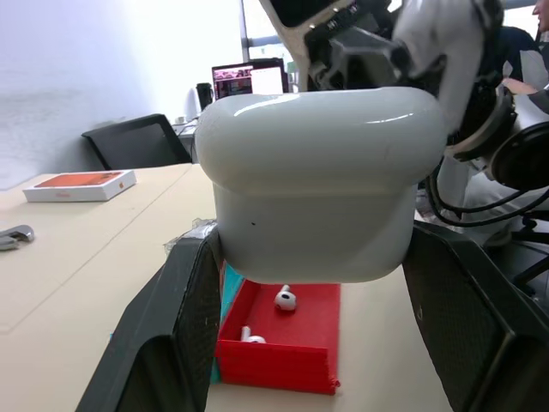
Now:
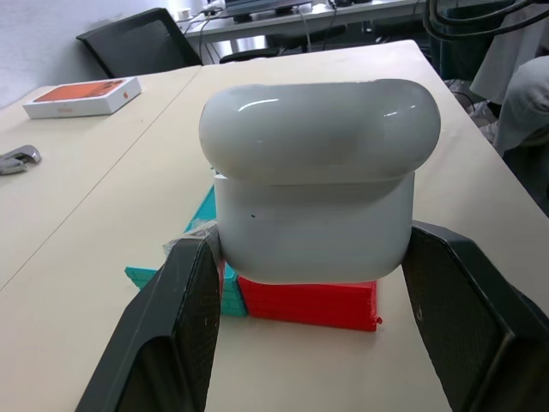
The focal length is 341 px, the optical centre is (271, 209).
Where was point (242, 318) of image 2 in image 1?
[216, 385]
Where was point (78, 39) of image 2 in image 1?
[83, 136]
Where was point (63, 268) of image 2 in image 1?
[45, 339]
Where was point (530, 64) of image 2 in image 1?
[480, 176]
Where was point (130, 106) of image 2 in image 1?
[124, 195]
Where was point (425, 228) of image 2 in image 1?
on the gripper
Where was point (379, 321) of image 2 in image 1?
[337, 384]
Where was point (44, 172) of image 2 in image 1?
[35, 251]
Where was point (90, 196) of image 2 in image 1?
[79, 274]
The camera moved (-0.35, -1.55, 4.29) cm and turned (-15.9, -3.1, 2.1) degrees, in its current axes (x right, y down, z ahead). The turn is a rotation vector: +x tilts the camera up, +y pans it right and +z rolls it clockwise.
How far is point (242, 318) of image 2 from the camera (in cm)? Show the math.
Match in image 1: (216, 385)
Lens distortion: small
Corrected for the turn = (216, 385) rotated by (15.9, 3.1, -2.1) degrees = (243, 278)
Shift in y = 278 - 318 = -40 px
Pixels from centre = 278 - 209 = 69 px
Depth = (focal length · move down - pixels from centre · move ahead) / shift = (341 · (-1.55) - 69 · 4.29) / (-40) = (-528.55 - 296.01) / (-40) = -824.56 / (-40) = 20.6 cm
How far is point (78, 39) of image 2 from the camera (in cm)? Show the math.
Match in image 1: (83, 136)
Lens distortion: small
Corrected for the turn = (83, 136) rotated by (15.9, 3.1, -2.1) degrees = (84, 39)
Shift in x = 84 - 78 = 6 px, too small to triangulate
Estimated depth ≈ 95.2 cm
